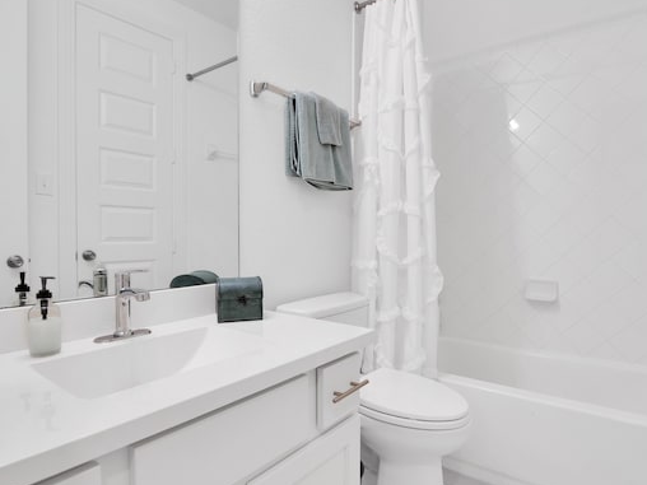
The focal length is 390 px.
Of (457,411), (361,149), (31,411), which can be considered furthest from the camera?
(361,149)

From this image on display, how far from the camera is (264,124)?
4.72ft

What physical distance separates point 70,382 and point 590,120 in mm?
2371

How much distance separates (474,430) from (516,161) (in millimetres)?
1451

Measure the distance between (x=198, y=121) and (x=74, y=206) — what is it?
432 millimetres

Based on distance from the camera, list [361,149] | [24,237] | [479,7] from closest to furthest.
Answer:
[24,237] < [361,149] < [479,7]

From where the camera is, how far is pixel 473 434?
163 centimetres

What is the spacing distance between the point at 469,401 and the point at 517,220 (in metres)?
1.08

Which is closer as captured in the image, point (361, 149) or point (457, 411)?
point (457, 411)

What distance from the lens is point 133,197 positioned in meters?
1.08

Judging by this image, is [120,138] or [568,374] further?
[568,374]

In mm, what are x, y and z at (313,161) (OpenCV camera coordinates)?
(-31, -311, 1503)

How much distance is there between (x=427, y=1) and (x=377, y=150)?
1.26 meters

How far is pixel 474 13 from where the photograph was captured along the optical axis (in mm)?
2233

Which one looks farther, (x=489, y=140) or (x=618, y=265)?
(x=489, y=140)

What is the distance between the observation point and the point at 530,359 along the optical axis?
2068 millimetres

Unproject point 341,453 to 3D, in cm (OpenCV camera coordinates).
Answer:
(5, 51, 94)

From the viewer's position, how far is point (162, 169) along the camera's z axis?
1.14m

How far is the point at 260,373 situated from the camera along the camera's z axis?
72 cm

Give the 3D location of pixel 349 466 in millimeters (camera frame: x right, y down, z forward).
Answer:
(67, 551, 963)

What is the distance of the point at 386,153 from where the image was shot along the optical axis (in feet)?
5.46

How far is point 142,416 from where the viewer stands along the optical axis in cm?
56

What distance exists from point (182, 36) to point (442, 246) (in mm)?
1836
